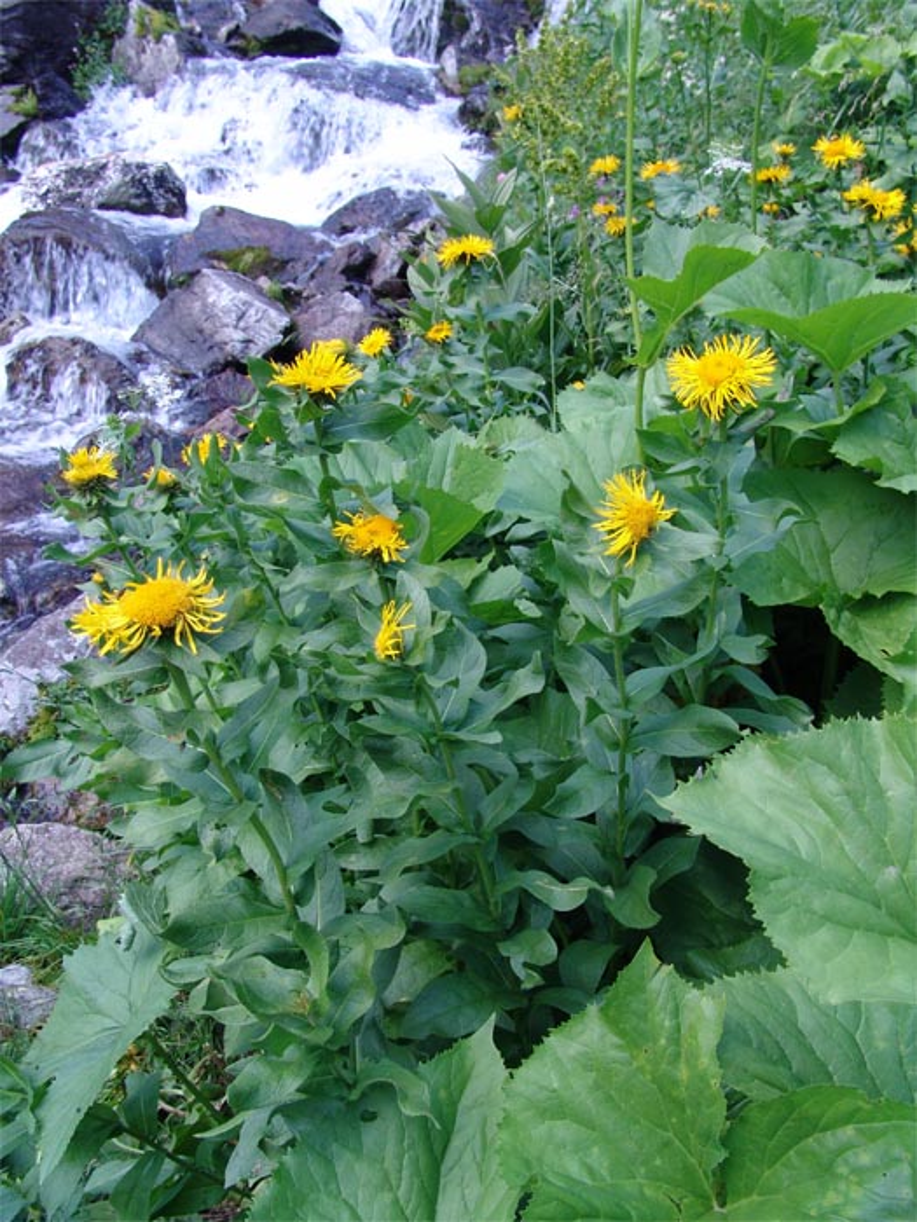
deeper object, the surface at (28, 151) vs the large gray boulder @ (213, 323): surface at (28, 151)
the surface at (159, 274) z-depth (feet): 16.5
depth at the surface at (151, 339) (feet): 15.0
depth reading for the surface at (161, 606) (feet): 4.9
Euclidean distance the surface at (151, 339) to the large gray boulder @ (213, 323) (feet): 0.9
